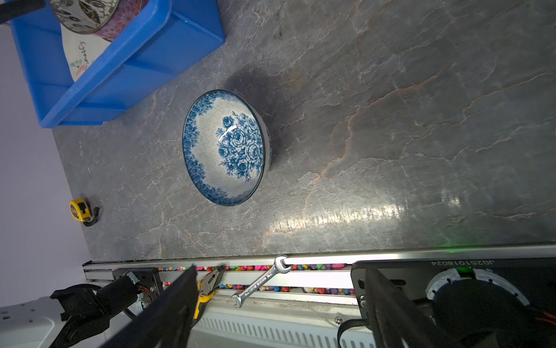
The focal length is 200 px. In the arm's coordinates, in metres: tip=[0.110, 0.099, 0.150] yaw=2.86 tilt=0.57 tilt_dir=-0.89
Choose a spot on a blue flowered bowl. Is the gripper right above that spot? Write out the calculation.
Blue flowered bowl: pixel (226, 138)
Spot straight below the gripper: (337, 197)
Error right in the image ≈ -0.143 m
Error up in the image ≈ 0.061 m
Image right, in the arm's axes = (cos(yaw), sin(yaw)) = (cos(2.86), sin(2.86)) = (-0.961, 0.278)
Image up, in the arm's axes = (-sin(yaw), cos(yaw)) = (-0.278, -0.961)
Move = error right × image right + error up × image up = -0.143 × (-0.961, 0.278) + 0.061 × (-0.278, -0.961) = (0.120, -0.098) m
New position = tip + move = (0.110, 0.099) + (0.120, -0.098) = (0.230, 0.001) m
Distance to move = √(0.120² + (-0.098)²) = 0.155 m
Lined up (within 0.02 m)? 0.155 ≥ 0.02, so no
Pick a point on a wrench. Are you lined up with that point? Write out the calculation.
Wrench: pixel (279, 268)
Spot straight below the gripper: (337, 197)
Error right in the image ≈ -0.073 m
Error up in the image ≈ -0.104 m
Image right, in the arm's axes = (cos(yaw), sin(yaw)) = (cos(2.86), sin(2.86)) = (-0.961, 0.278)
Image up, in the arm's axes = (-sin(yaw), cos(yaw)) = (-0.278, -0.961)
Move = error right × image right + error up × image up = -0.073 × (-0.961, 0.278) + (-0.104) × (-0.278, -0.961) = (0.099, 0.080) m
New position = tip + move = (0.110, 0.099) + (0.099, 0.080) = (0.209, 0.179) m
Distance to move = √(0.099² + 0.080²) = 0.127 m
Lined up (within 0.02 m)? 0.127 ≥ 0.02, so no
